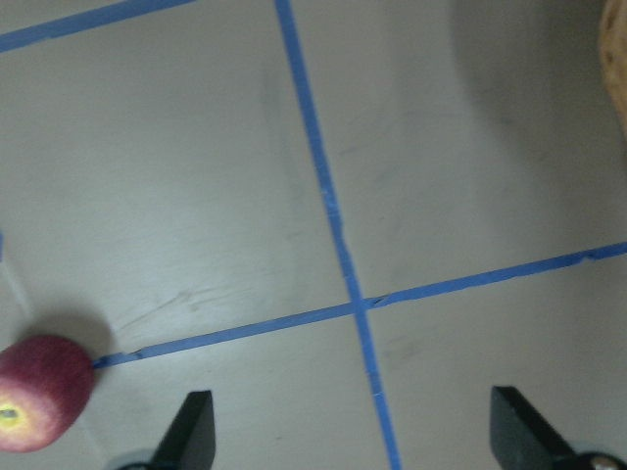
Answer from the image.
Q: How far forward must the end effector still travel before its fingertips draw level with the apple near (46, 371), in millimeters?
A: 153 millimeters
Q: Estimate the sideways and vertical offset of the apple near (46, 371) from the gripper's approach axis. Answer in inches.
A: left by 7.9 inches and down by 2.2 inches
